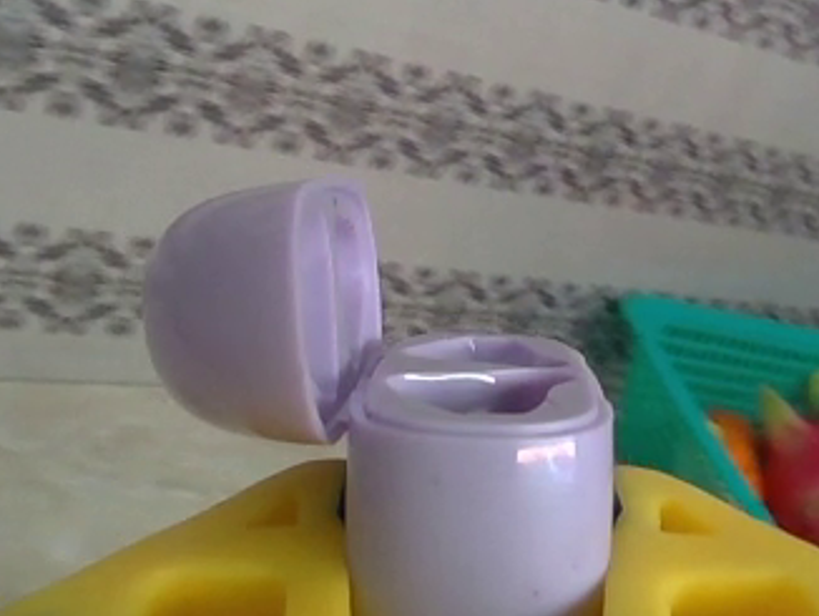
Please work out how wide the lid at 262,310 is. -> ~2.3 centimeters
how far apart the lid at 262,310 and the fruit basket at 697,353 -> ~70.2 centimeters
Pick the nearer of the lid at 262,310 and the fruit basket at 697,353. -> the lid
